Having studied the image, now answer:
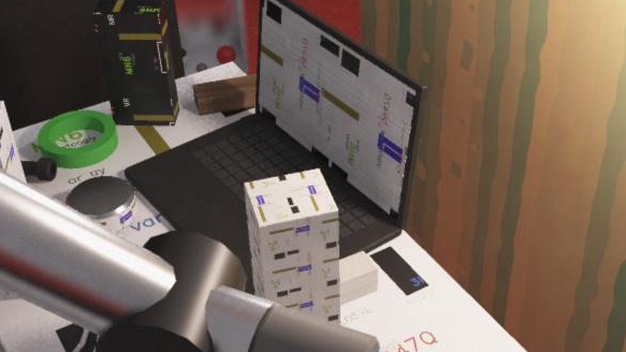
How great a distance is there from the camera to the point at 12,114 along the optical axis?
63.90 inches

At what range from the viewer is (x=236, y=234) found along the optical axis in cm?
114.1

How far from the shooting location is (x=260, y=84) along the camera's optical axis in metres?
1.312

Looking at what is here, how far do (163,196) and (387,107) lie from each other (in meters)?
0.318

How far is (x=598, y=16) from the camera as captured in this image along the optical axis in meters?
1.082

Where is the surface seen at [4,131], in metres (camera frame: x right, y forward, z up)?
(-0.324, 0.989, 0.047)

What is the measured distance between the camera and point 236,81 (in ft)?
4.553

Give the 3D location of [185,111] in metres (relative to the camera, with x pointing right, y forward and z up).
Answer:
(-0.188, 1.376, 0.096)

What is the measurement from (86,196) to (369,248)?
360mm

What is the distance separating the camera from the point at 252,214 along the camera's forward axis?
0.898 m

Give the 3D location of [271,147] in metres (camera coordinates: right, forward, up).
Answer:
(-0.057, 1.279, 0.039)

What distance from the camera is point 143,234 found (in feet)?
3.822

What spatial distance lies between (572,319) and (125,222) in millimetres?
648

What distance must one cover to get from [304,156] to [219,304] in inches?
24.82

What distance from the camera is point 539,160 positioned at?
1.277 metres

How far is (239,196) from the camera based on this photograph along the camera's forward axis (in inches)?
47.09
